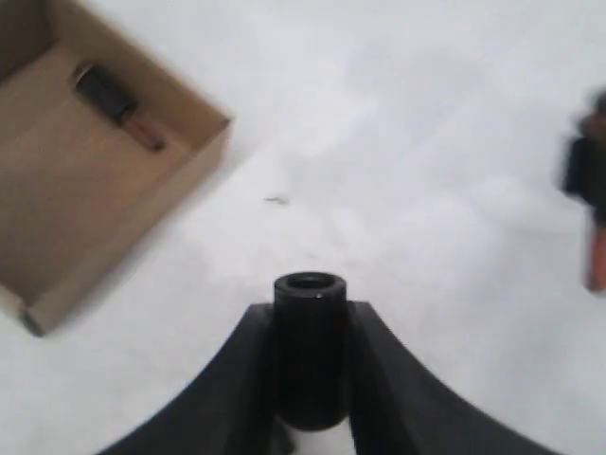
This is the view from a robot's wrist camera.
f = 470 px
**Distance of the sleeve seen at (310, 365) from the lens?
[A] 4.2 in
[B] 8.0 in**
A

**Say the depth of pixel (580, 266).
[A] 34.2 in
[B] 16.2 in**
B

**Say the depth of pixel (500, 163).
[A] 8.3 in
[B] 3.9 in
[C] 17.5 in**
C

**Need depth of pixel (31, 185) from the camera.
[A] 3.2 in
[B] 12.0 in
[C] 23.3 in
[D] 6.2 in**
B

